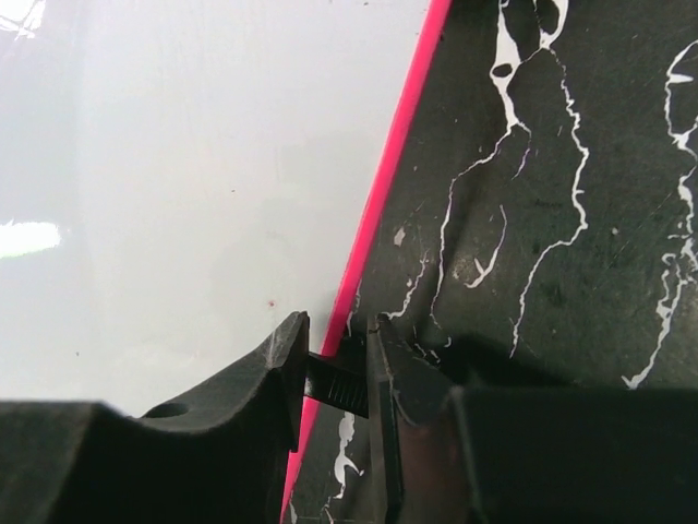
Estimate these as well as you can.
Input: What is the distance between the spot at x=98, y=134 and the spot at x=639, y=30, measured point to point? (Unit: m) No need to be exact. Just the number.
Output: 0.16
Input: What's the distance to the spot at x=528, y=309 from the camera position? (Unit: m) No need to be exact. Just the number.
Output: 0.13
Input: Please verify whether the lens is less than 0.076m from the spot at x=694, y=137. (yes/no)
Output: No
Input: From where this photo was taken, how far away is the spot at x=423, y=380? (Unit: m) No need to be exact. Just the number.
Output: 0.09
